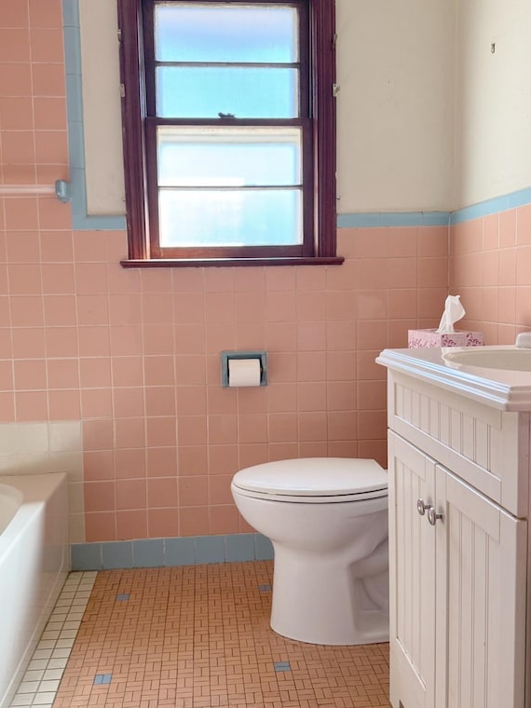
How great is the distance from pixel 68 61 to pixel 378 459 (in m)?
1.83

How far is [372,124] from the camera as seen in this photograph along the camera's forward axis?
2.26 meters

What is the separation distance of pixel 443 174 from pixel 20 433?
5.98 ft

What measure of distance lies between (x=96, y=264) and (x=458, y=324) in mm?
1317

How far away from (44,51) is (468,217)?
5.18ft

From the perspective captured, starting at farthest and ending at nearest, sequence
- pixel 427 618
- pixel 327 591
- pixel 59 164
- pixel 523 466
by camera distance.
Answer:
pixel 59 164 > pixel 327 591 > pixel 427 618 > pixel 523 466

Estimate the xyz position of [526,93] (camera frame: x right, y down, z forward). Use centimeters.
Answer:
(73, -73, 173)

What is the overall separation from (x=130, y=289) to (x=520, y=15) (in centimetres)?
148

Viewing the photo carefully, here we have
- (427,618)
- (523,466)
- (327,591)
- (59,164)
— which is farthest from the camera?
(59,164)

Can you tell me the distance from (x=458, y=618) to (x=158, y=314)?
4.90ft

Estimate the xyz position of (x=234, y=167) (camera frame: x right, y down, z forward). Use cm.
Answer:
(-12, -70, 231)

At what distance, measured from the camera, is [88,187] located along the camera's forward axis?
2.18 m

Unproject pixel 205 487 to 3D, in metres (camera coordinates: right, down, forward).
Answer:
(-0.23, 0.50, 2.32)

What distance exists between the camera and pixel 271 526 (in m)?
1.77

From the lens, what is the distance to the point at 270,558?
2.36 meters

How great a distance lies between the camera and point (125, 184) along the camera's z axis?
219cm

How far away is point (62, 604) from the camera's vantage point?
206cm

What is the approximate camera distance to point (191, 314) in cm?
225

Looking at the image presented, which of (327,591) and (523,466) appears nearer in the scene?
(523,466)

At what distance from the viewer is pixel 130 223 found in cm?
222

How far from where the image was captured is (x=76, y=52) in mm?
2129

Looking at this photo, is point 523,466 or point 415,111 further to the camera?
point 415,111

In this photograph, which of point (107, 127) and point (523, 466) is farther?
point (107, 127)
